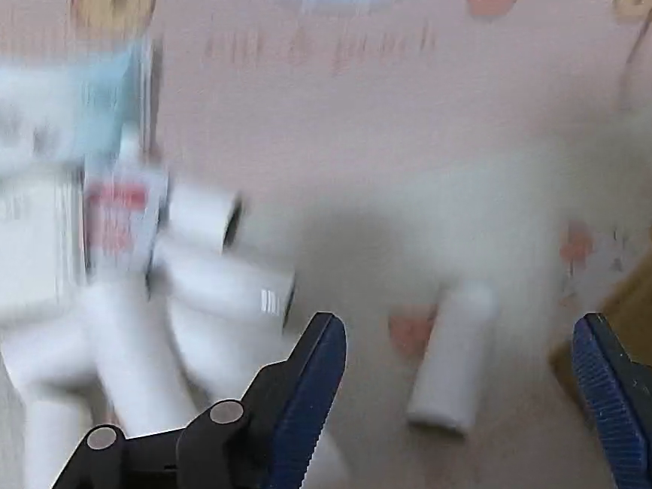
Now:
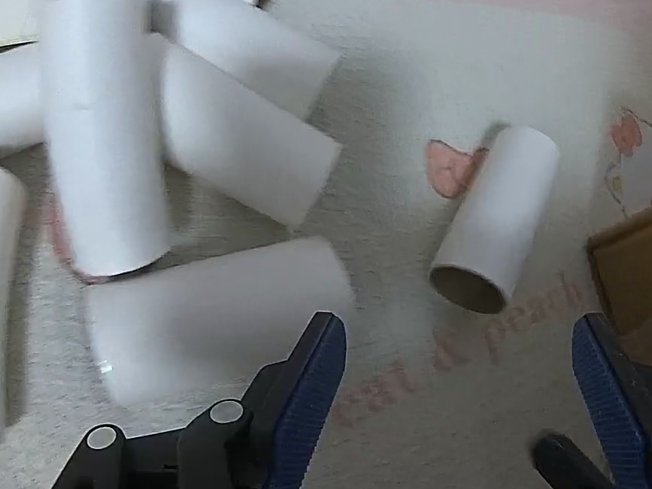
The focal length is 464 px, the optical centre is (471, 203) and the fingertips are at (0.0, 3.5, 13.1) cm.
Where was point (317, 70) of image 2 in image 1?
[282, 287]
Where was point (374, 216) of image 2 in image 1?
[354, 387]
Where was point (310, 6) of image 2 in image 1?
[269, 225]
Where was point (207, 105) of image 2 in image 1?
[208, 340]
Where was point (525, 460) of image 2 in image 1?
out of view
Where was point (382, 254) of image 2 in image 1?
[366, 416]
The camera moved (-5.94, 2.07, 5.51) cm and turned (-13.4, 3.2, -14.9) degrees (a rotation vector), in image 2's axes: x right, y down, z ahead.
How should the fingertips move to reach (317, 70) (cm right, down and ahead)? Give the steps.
Match in image 1: (282, 287)
Lens distortion: too large to triangulate
Depth ≈ 18.8 cm
Right of the camera ≈ -6.7 cm
Down from the camera ≈ -5.8 cm
Offset = (right, down, depth) - fingertips = (-6.7, -5.8, 18.8) - (0.0, 3.5, 13.1) = (-6.7, -9.3, 5.7) cm
Between the fingers? no
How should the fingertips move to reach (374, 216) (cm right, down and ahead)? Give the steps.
Match in image 1: (354, 387)
Lens distortion: too large to triangulate
Depth ≈ 22.1 cm
Right of the camera = (x - centre x) * depth / focal length = (374 - 471) * 22.1 / 464 = -4.6 cm
Down from the camera = (y - centre y) * depth / focal length = (216 - 203) * 22.1 / 464 = 0.6 cm
Offset = (right, down, depth) - fingertips = (-4.6, 0.6, 22.1) - (0.0, 3.5, 13.1) = (-4.6, -2.9, 9.0) cm
Between the fingers? no
